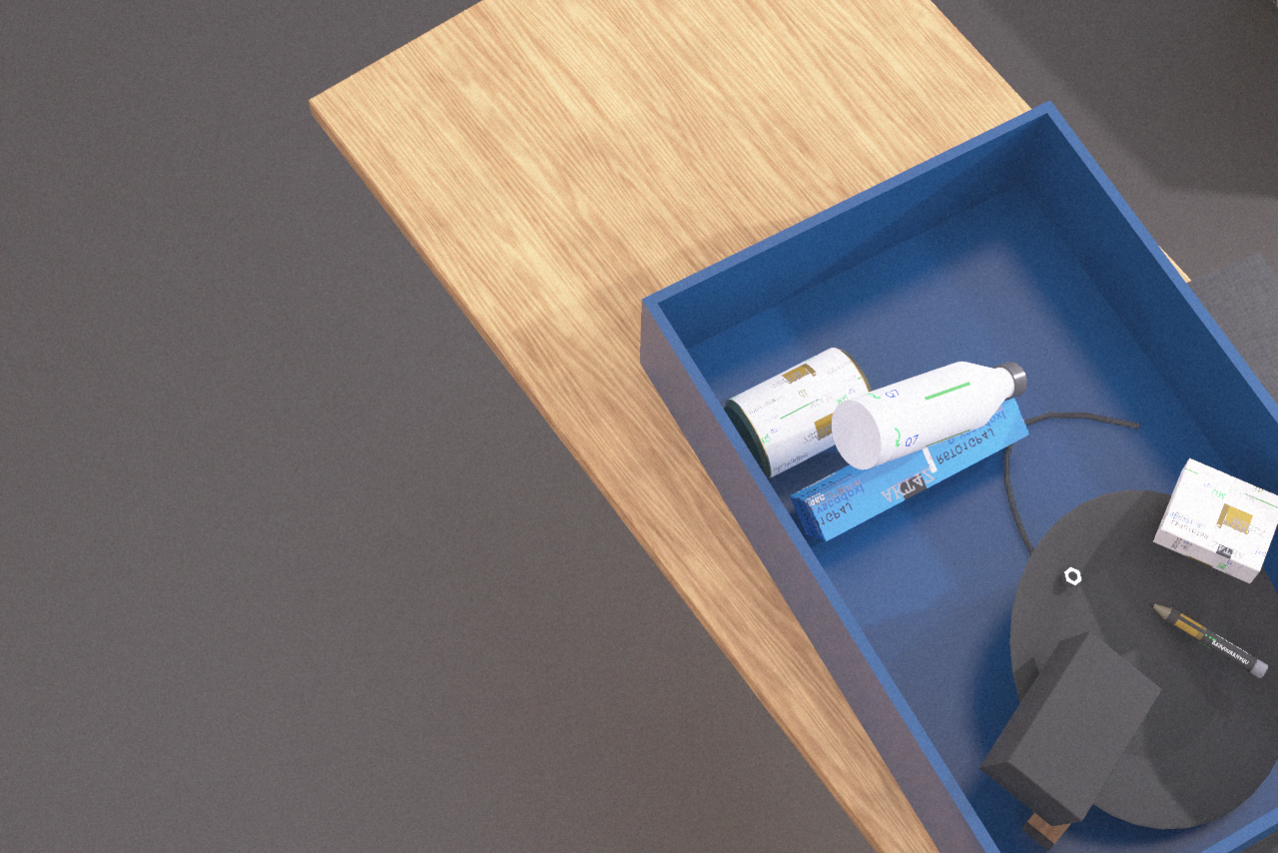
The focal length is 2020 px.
Query: Camera-to-point at (644, 258) range (m)? Just the number.
Result: 1.80
Query: Camera-to-can seen at (796, 410) range (m)? Just the number.
Result: 1.65
Query: Camera-to-nut seen at (1074, 574) range (m)? Just the number.
Result: 1.59
